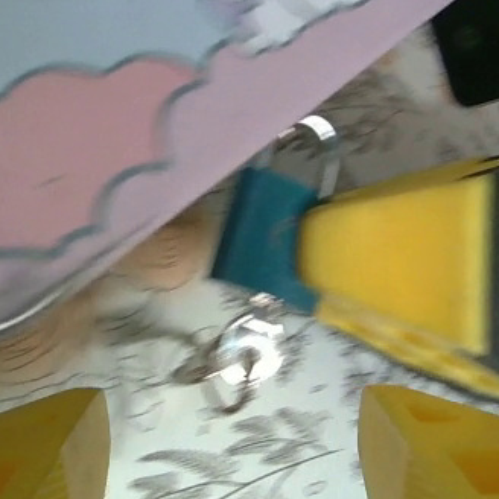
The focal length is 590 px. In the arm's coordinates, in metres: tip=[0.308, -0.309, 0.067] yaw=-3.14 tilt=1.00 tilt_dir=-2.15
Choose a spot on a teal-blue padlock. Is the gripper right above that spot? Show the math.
Teal-blue padlock: at (265, 238)
Spot straight below the gripper: (85, 409)
Gap right in the picture ≈ 0.019 m
Gap up in the picture ≈ 0.034 m
Picture right, in the arm's axes = (cos(yaw), sin(yaw)) = (cos(-3.14), sin(-3.14)) = (-1.000, -0.002)
Picture up, in the arm's axes = (-sin(yaw), cos(yaw)) = (0.002, -1.000)
Move = gap right * picture right + gap up * picture up = 0.019 * (-1.000, -0.002) + 0.034 * (0.002, -1.000) = (-0.019, -0.034) m
Target = tip + move = (0.308, -0.309) + (-0.019, -0.034) = (0.289, -0.343) m
Distance to move = sqrt((-0.019)^2 + (-0.034)^2) = 0.039 m
Lined up (within 0.02 m)? 0.039 >= 0.02, so no
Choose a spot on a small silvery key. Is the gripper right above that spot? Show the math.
Small silvery key: at (242, 359)
Spot straight below the gripper: (85, 409)
Gap right in the picture ≈ 0.046 m
Gap up in the picture ≈ 0.012 m
Picture right, in the arm's axes = (cos(yaw), sin(yaw)) = (cos(-3.14), sin(-3.14)) = (-1.000, -0.002)
Picture up, in the arm's axes = (-sin(yaw), cos(yaw)) = (0.002, -1.000)
Move = gap right * picture right + gap up * picture up = 0.046 * (-1.000, -0.002) + 0.012 * (0.002, -1.000) = (-0.046, -0.012) m
Target = tip + move = (0.308, -0.309) + (-0.046, -0.012) = (0.262, -0.321) m
Distance to move = sqrt((-0.046)^2 + (-0.012)^2) = 0.048 m
Lined up (within 0.02 m)? 0.048 >= 0.02, so no
